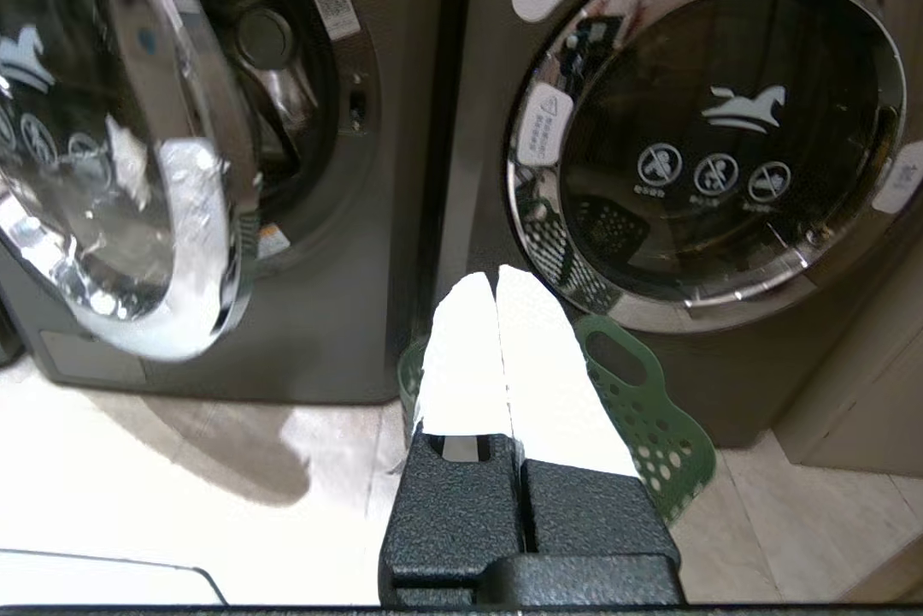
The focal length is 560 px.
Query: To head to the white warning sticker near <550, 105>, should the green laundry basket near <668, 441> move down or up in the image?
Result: up
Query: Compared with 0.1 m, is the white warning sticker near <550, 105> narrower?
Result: yep
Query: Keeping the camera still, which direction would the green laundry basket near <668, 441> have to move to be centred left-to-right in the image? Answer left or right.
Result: left
